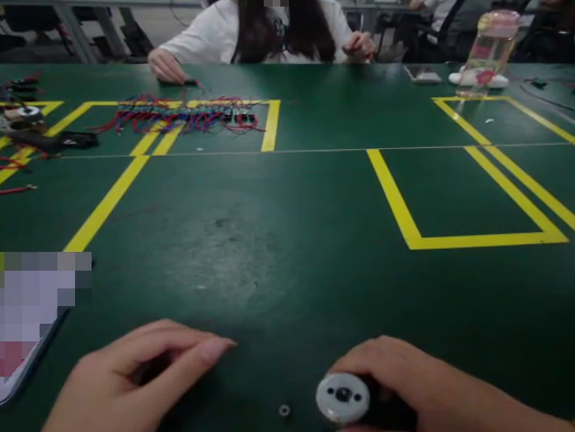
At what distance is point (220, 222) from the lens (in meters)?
0.433

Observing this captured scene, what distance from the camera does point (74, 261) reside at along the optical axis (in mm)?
384

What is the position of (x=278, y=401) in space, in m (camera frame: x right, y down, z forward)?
(-0.003, 0.173, 0.266)

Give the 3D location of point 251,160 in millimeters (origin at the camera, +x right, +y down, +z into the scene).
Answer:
(-53, -124, 549)

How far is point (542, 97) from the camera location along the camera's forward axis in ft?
2.332

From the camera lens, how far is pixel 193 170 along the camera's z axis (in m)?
0.531

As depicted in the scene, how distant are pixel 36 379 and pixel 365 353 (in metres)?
0.249

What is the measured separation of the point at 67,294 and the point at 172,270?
3.92 inches

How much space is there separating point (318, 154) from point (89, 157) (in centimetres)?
36.6

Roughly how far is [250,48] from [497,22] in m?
0.697

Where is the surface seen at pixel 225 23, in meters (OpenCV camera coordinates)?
(-0.185, -0.787, 0.994)

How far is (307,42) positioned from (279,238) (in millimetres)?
941

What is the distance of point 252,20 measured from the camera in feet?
3.153

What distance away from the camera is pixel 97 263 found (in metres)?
0.395

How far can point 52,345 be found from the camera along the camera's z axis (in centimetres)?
31.8

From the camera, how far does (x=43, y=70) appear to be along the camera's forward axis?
95.7 centimetres

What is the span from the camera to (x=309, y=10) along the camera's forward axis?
0.963 m
